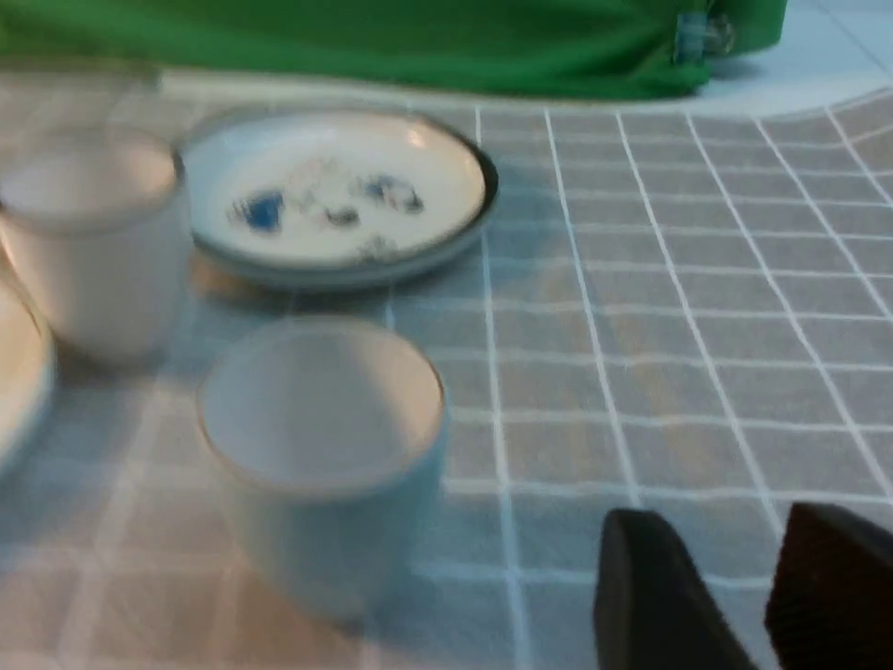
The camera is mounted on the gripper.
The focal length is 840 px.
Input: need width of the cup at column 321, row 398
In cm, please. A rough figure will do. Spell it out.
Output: seven centimetres
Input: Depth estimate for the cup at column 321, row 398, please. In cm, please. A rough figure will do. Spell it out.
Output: twenty-nine centimetres
